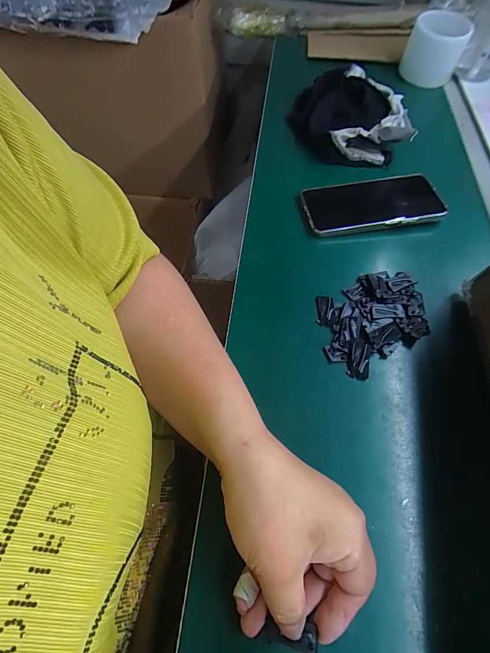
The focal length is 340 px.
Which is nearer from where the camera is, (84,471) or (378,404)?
(84,471)

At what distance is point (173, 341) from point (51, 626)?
162mm

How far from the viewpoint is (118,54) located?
1.974 feet

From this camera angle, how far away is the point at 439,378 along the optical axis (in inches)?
19.18

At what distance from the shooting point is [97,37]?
0.577 metres

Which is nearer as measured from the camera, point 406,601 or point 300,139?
point 406,601

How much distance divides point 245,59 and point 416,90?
0.574 metres

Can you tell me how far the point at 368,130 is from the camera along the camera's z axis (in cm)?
44.3

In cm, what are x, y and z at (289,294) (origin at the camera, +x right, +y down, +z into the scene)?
(4.7, -3.4, 35.6)

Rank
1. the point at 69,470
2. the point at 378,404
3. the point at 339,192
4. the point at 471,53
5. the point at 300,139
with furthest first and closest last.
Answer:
the point at 471,53 > the point at 300,139 > the point at 339,192 > the point at 378,404 > the point at 69,470

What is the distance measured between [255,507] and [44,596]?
0.104 m

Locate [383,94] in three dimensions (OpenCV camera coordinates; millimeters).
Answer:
(194, -324, 474)

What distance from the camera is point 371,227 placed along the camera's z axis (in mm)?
396

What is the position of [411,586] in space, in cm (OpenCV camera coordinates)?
(11.5, 18.0, 23.6)

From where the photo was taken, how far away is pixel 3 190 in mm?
152

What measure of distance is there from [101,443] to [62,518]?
0.034 meters

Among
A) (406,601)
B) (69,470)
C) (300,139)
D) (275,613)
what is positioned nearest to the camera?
(69,470)

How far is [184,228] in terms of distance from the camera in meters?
0.884

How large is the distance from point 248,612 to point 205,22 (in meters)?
0.908

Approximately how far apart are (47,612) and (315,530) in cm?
13.0

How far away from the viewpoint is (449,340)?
44.8 cm

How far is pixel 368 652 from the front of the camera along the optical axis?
0.716 ft
